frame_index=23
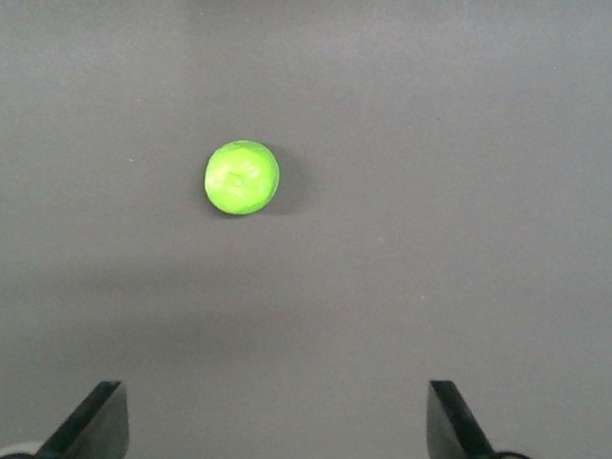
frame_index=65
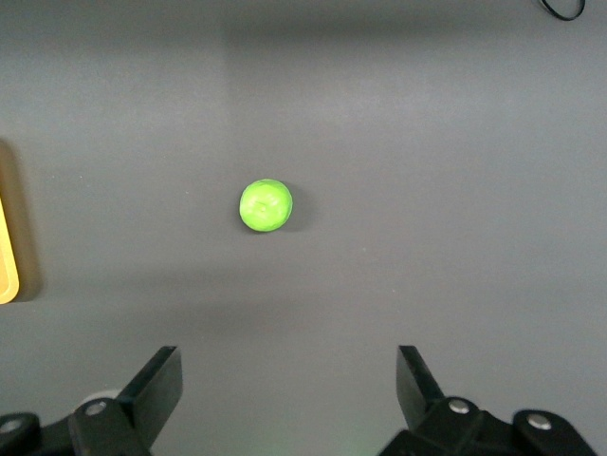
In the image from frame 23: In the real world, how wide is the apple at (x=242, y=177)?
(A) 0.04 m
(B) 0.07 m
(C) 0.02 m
(B)
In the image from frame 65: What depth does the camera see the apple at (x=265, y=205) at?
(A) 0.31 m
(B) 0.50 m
(B)
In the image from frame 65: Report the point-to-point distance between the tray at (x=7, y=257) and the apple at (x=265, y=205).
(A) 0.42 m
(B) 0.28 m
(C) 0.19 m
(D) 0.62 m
(A)
